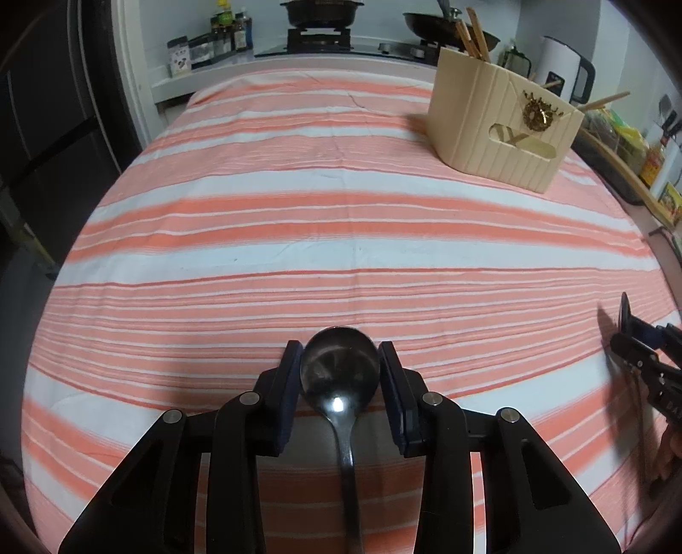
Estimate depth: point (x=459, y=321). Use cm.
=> ~14.2 centimetres
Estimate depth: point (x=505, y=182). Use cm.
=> ~23.6 centimetres
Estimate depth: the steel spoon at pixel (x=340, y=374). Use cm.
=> ~9.9 centimetres
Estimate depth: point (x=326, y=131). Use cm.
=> ~26.8 centimetres
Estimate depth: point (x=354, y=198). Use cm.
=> ~19.6 centimetres
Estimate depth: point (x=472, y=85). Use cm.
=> ~16.4 centimetres
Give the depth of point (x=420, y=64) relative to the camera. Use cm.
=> ~44.9 centimetres
